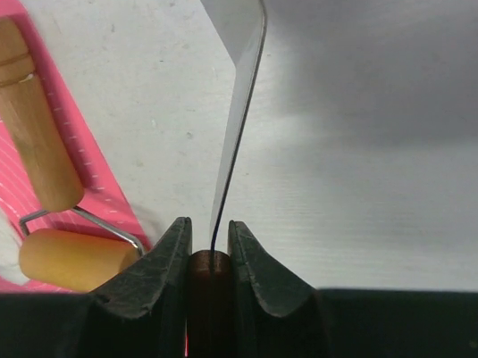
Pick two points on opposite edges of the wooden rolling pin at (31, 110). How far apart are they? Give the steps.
Actual span: about 2.6 cm
Edge pixels: (4, 124), (47, 103)
Apparent span = sqrt((47 - 4)^2 + (124 - 103)^2) = 48 px
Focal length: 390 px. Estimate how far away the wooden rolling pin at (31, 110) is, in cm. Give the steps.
Depth = focal length * actual span / apparent span = 390 * 2.6 / 48 = 21.1 cm
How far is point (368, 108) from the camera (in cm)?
16.1
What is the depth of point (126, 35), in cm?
18.8
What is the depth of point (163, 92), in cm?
19.8
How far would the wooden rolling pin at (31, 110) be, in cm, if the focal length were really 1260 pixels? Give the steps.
Depth = focal length * actual span / apparent span = 1260 * 2.6 / 48 = 68.2 cm
